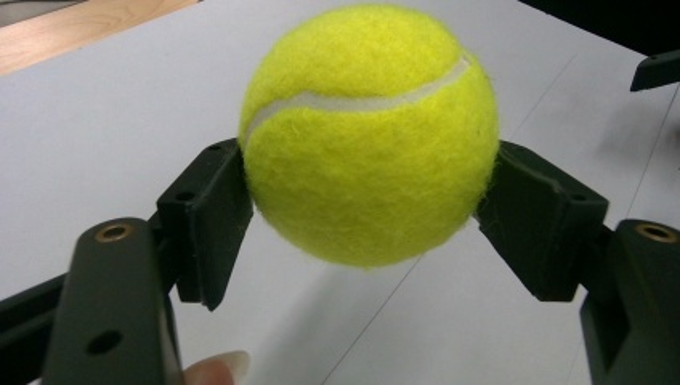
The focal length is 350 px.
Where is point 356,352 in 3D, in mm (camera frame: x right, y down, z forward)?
(8, 77, 168)

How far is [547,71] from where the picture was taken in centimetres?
33.3

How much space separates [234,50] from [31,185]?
17.2cm

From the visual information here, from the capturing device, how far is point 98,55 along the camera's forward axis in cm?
26.9

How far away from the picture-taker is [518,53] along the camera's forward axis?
13.56 inches

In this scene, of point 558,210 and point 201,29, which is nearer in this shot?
point 558,210

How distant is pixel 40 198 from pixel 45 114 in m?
0.07

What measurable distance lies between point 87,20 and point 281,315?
34.8 cm

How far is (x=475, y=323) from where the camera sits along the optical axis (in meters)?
0.18

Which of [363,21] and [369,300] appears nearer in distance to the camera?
[363,21]

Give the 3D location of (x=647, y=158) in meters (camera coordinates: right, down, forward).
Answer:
(0.246, -0.028, 0.277)

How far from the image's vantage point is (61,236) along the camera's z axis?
0.603ft

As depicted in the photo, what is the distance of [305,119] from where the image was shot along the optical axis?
2.41 inches

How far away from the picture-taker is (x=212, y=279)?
7.5 centimetres

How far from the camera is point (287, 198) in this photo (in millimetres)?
67

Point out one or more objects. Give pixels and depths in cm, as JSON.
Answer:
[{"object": "tennis ball", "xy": [369, 132], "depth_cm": 5.9}, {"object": "pale worktop", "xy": [105, 121], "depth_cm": 23.2}]

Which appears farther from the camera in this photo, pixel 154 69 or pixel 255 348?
pixel 154 69

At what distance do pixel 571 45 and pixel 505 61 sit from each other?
9.8 centimetres
